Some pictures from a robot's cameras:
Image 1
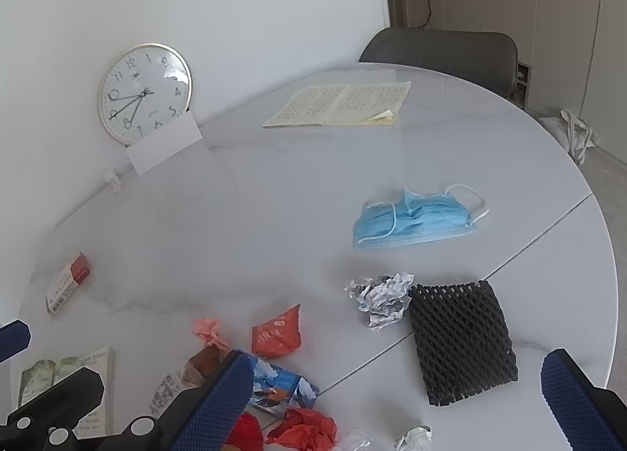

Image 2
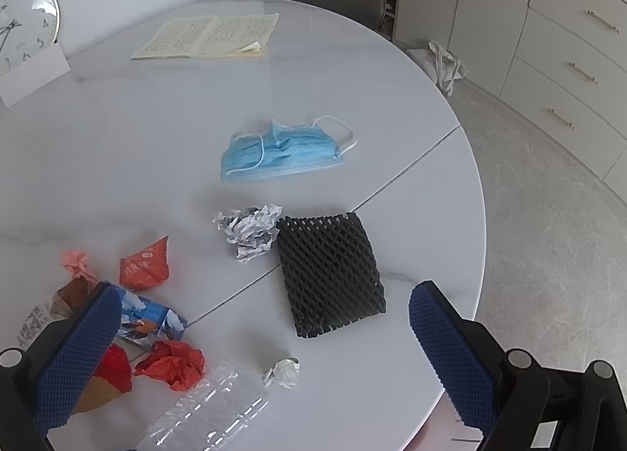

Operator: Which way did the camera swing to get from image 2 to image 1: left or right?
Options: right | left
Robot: left
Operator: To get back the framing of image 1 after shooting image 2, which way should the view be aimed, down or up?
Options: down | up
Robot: up
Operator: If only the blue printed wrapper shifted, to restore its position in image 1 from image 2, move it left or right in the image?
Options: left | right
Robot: right
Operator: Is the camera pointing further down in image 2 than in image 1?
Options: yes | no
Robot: yes
